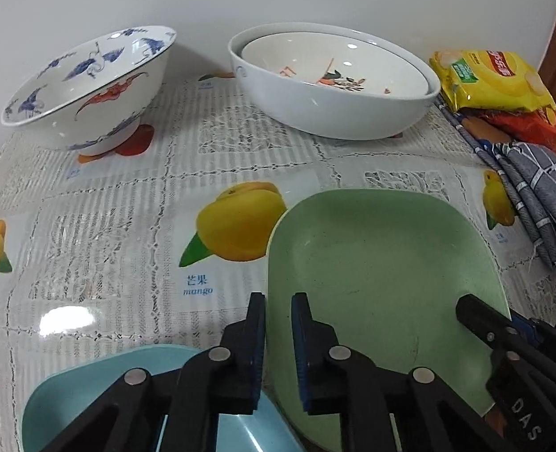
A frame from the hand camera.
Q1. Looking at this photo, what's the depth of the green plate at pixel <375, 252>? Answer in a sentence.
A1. The depth is 0.160 m.

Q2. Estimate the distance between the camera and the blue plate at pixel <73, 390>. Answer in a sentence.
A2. The blue plate at pixel <73, 390> sits about 0.093 m away.

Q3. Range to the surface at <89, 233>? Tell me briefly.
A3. Roughly 0.161 m from the viewpoint.

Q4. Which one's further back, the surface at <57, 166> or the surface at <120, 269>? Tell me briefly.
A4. Farther: the surface at <57, 166>

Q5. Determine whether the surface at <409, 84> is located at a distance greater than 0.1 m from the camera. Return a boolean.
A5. True

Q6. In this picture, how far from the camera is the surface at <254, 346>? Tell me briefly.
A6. About 0.081 m.

